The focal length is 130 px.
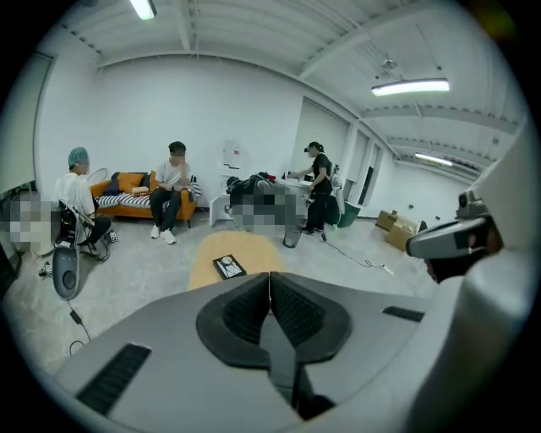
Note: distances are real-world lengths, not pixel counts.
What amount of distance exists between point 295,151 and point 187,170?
6.156 ft

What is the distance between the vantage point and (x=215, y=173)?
6.109 ft

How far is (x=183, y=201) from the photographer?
1.32 m

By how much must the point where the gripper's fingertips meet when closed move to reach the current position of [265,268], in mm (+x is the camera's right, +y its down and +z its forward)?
(-24, 236, 529)

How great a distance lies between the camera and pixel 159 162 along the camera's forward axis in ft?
4.83

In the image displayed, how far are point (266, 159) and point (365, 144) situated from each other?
315.7 centimetres

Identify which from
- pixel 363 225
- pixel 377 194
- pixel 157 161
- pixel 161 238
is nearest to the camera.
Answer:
pixel 161 238

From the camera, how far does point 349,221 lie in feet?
8.27

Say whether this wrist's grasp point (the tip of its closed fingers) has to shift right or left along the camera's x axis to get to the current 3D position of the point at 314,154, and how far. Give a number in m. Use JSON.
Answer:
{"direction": "right", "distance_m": 0.701}

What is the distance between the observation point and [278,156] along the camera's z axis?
2114mm

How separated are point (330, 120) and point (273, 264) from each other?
3.13 m

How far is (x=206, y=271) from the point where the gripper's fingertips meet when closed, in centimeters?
56.7

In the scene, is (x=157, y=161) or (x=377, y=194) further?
(x=377, y=194)

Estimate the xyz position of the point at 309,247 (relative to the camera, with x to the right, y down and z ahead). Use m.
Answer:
(0.565, 0.465, 1.677)

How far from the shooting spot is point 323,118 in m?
2.19

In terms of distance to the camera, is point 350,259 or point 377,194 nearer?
point 350,259

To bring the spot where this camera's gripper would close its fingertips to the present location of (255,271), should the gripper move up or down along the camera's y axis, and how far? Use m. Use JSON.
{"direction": "down", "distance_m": 0.241}

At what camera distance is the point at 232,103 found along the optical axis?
1.51 meters

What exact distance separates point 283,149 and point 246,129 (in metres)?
0.72

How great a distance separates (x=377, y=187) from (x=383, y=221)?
1.21 metres

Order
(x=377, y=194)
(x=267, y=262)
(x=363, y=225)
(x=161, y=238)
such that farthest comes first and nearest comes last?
1. (x=377, y=194)
2. (x=363, y=225)
3. (x=161, y=238)
4. (x=267, y=262)

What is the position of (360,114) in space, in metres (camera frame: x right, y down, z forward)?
(2.142, -2.323, 2.127)

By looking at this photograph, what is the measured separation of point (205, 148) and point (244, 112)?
2.656ft

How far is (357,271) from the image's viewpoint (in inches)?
51.83

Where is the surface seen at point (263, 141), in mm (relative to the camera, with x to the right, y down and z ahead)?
(-91, -1185, 1921)

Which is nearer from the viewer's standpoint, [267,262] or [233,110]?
[267,262]

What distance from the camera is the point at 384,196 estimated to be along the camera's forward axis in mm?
3816
